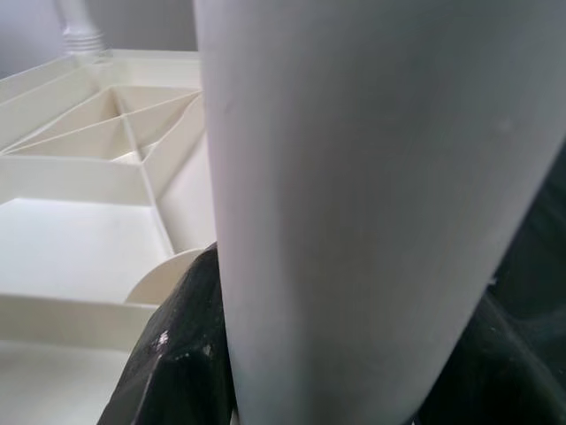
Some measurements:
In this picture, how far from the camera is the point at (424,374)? It's 5.6 cm away.
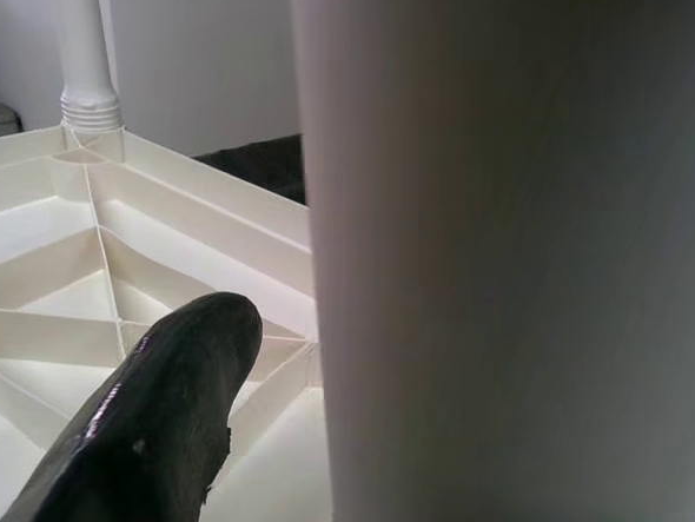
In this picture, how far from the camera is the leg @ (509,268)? It's 4.7 cm away.
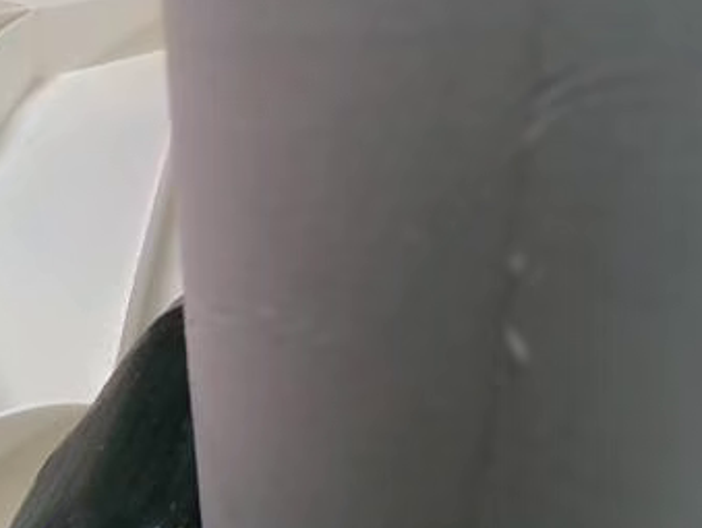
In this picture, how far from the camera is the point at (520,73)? It's 4.4 cm away.
